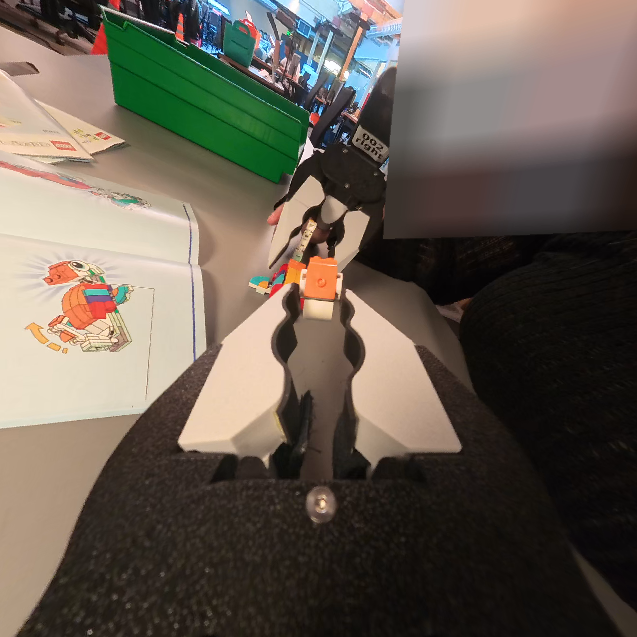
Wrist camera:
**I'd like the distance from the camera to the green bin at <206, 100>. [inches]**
15.4

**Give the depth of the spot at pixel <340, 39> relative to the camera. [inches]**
195.6

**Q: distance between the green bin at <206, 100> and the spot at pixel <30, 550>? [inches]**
19.8

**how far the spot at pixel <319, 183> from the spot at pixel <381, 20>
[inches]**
286.4

